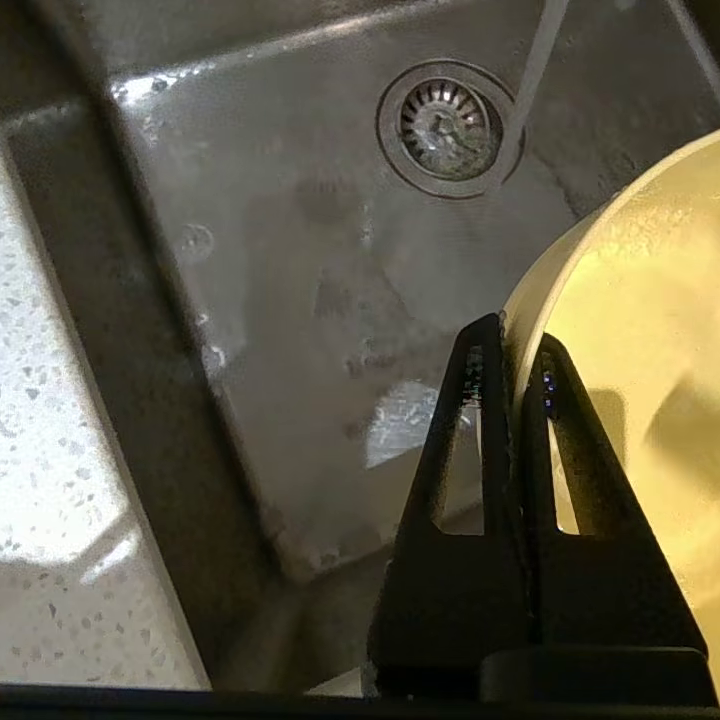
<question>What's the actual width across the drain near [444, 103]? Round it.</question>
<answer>about 4 inches</answer>
